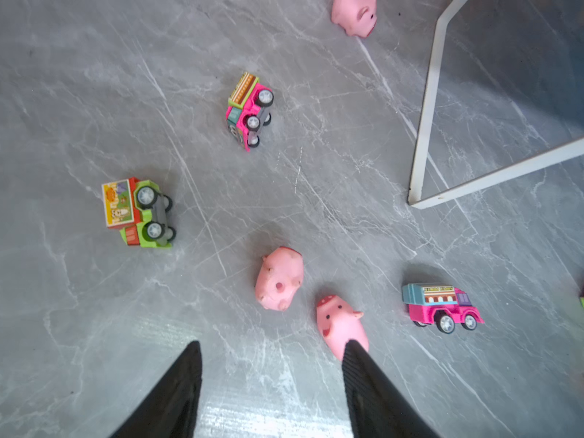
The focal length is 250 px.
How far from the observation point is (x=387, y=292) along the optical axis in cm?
22.1

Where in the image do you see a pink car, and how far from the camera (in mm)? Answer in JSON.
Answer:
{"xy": [441, 307], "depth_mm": 203}

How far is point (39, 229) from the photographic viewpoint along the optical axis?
16.9 cm

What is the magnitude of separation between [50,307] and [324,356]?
0.679 feet

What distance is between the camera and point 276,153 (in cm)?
21.7

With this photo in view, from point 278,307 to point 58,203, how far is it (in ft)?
0.59

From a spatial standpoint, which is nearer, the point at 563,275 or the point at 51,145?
the point at 51,145

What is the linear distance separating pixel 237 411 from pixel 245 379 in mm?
21

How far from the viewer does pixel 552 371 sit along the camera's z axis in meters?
0.25

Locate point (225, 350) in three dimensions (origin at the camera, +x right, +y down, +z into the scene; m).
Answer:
(-0.052, 0.094, 0.186)

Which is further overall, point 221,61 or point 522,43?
point 522,43

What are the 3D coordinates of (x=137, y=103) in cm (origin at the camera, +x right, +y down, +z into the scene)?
(-13.0, -9.1, 19.6)

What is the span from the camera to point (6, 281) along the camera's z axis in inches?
6.31

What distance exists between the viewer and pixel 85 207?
0.582ft

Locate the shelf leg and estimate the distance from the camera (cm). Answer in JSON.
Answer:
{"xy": [426, 113], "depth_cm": 25.5}

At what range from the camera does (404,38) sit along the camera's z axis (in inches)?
10.46

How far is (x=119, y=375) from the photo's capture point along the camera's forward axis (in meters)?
0.17

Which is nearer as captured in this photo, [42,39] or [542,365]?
[42,39]

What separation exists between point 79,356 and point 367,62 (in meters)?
0.34
